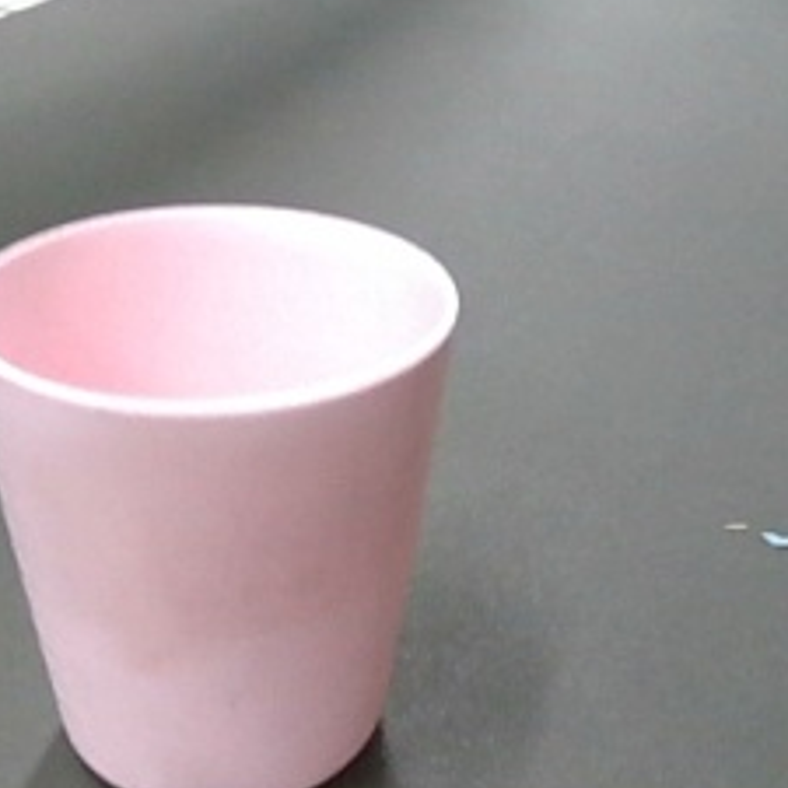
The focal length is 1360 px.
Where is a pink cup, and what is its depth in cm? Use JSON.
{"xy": [253, 586], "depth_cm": 19.6}
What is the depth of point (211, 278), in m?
0.241
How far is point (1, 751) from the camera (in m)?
0.236
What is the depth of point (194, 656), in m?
0.202
